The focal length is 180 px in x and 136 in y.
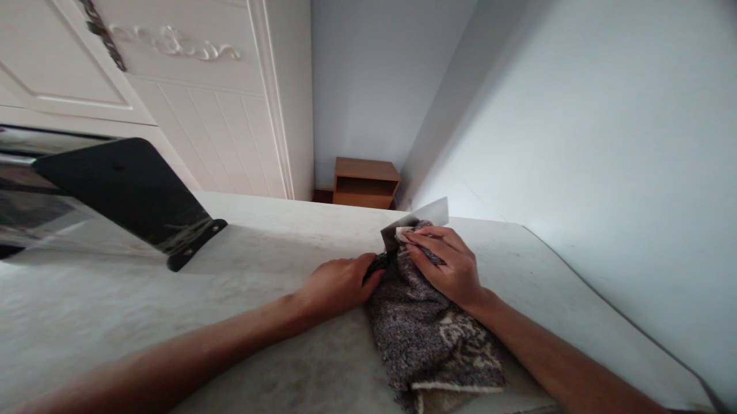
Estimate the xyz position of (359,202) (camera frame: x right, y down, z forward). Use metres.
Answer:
(-0.044, -0.054, 1.414)

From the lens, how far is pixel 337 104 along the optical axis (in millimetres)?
1324

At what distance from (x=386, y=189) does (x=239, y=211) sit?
3.504ft

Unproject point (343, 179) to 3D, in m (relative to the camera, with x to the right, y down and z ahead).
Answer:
(-0.159, -0.267, 1.281)

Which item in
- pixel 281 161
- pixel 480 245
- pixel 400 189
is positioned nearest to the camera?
pixel 480 245

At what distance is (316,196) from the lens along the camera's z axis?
1.950 m

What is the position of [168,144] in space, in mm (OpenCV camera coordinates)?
(-841, -361, 766)

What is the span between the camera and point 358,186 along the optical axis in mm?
1309

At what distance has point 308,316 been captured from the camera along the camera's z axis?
0.614 ft

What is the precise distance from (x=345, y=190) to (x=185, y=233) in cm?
109.1

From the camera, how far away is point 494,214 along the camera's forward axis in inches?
24.71

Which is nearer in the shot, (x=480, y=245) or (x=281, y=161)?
(x=480, y=245)

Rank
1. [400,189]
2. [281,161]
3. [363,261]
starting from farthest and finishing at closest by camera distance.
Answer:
[400,189]
[281,161]
[363,261]

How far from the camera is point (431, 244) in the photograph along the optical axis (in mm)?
228

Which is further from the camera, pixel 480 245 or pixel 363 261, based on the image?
pixel 480 245

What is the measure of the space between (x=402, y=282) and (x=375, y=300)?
0.162 feet

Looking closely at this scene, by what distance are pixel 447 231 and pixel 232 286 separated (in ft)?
1.028

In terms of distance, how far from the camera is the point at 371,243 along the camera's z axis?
0.362m

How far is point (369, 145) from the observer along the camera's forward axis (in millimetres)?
1503

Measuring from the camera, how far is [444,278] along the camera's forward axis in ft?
0.724

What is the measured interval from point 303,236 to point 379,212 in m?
0.196

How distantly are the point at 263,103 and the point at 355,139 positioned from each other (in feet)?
3.001

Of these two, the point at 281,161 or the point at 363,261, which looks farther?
the point at 281,161
